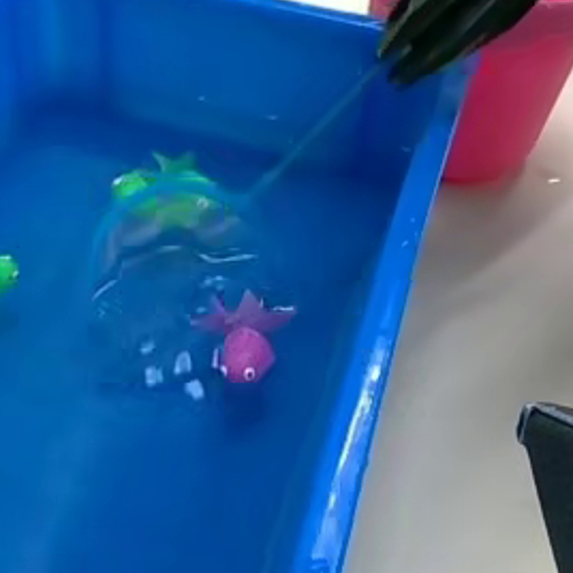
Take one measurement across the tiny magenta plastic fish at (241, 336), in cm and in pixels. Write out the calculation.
Real size ≈ 2.9 cm
Endpoints: (198, 319), (273, 350)
Size in the image = √((273 - 198)² + (350 - 319)²) = 81 px
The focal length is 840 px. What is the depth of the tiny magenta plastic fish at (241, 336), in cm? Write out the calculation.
Distance from the camera = focal length · real size / size in the image = 840 · 2.9 / 81 = 30.1 cm
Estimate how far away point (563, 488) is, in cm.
9.3
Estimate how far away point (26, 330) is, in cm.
28.5
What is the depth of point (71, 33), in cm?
36.3
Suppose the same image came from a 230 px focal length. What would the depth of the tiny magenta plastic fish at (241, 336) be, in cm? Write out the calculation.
Distance from the camera = focal length · real size / size in the image = 230 · 2.9 / 81 = 8.2 cm
